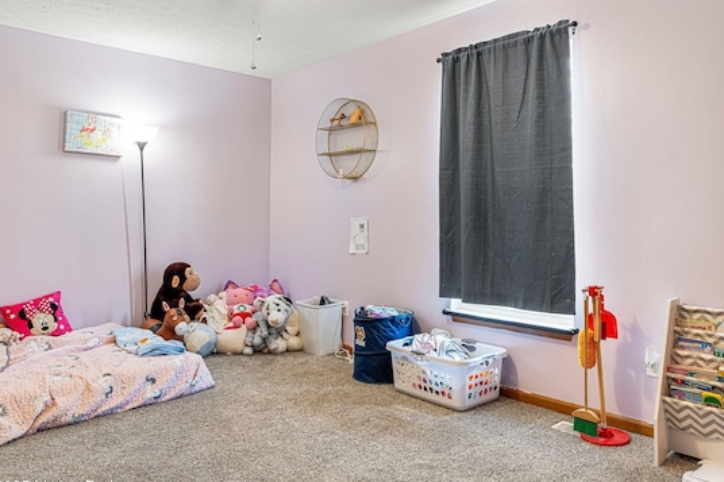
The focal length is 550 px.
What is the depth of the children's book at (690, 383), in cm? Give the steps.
Edge pixels: (666, 377), (712, 385)
Actual size: about 19.2 cm
Size in the image = sqrt((712 - 666)^2 + (385 - 377)^2) = 47 px
Distance from the camera = focal length * actual size / size in the image = 550 * 19.2 / 47 = 224.7 cm
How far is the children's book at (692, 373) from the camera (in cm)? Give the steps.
Edge pixels: (666, 370), (718, 375)
Actual size: about 21.5 cm
Size in the image = sqrt((718 - 666)^2 + (375 - 370)^2) = 52 px
Distance from the camera = focal length * actual size / size in the image = 550 * 21.5 / 52 = 227.4 cm
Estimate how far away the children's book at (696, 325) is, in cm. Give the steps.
Edge pixels: (676, 322), (716, 326)
Actual size: about 17.2 cm
Size in the image = sqrt((716 - 676)^2 + (326 - 322)^2) = 40 px
Distance from the camera = focal length * actual size / size in the image = 550 * 17.2 / 40 = 236.5 cm
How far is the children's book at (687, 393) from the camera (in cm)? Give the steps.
Edge pixels: (669, 391), (702, 397)
Actual size: about 13.7 cm
Size in the image = sqrt((702 - 669)^2 + (397 - 391)^2) = 34 px
Distance from the camera = focal length * actual size / size in the image = 550 * 13.7 / 34 = 221.6 cm
